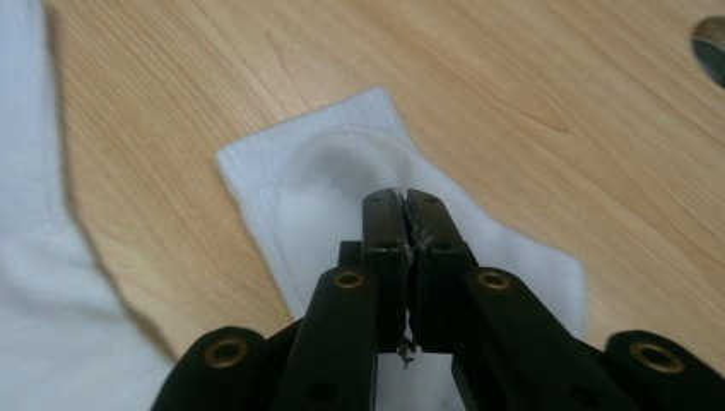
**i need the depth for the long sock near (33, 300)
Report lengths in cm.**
11.7cm

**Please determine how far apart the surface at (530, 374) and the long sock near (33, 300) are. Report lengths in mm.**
144mm

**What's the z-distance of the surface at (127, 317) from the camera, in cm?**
11.8cm

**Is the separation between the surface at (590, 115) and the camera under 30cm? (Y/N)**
Y

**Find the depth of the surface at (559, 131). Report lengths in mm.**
162mm

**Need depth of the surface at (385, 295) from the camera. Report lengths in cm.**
7.8cm

